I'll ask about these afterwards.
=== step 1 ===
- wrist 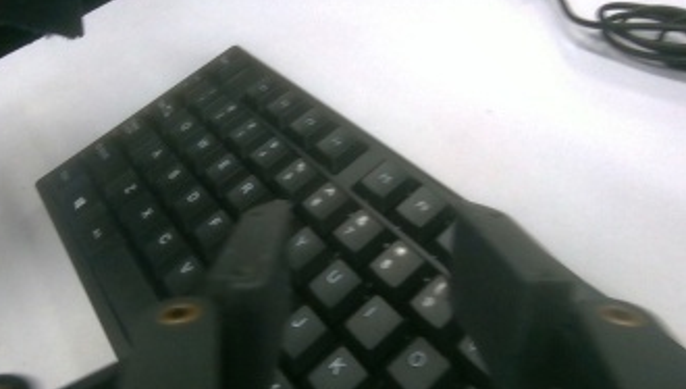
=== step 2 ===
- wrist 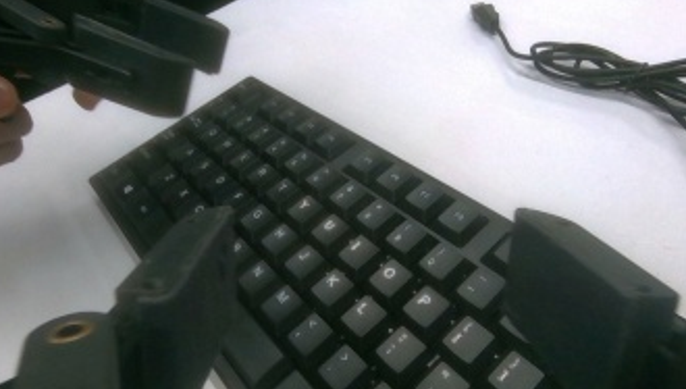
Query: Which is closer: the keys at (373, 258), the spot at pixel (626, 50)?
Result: The keys at (373, 258), it seems.
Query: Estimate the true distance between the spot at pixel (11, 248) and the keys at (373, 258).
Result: It's about 22.4 centimetres.
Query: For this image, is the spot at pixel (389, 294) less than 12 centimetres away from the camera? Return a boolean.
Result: false
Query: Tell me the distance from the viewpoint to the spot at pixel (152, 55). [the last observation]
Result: That's 15.6 centimetres.
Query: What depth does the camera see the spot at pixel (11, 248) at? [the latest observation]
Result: Roughly 26.3 centimetres.
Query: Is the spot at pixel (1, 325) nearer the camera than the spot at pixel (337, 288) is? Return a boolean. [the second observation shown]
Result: false
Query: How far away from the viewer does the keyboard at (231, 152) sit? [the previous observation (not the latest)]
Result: Approximately 20.3 centimetres.
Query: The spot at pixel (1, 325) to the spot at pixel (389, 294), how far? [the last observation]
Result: Straight line: 20.2 centimetres.
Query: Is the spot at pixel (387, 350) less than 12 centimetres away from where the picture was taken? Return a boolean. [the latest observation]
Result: false
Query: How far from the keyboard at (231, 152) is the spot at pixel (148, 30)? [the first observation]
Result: My estimate is 17.4 centimetres.
